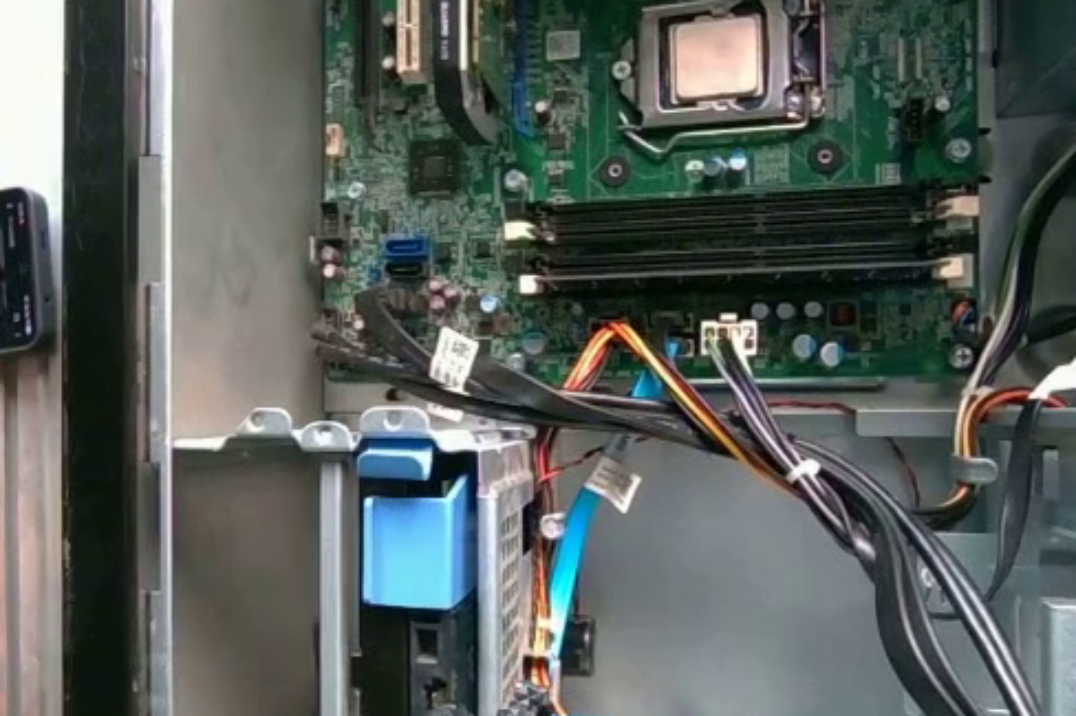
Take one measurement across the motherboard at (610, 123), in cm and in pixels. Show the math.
Physical span ≈ 24.4 cm
Opposite edges: (327, 123), (977, 123)
Span in pixels = 977 - 327 = 650 px
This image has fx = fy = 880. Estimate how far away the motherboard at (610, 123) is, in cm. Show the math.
Distance = focal length · physical span / span in pixels = 880 · 24.4 / 650 = 33.0 cm
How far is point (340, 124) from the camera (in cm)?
36.4
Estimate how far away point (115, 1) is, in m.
0.213
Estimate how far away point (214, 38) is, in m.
0.288
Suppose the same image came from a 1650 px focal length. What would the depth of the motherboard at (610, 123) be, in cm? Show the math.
Distance = focal length · physical span / span in pixels = 1650 · 24.4 / 650 = 61.9 cm
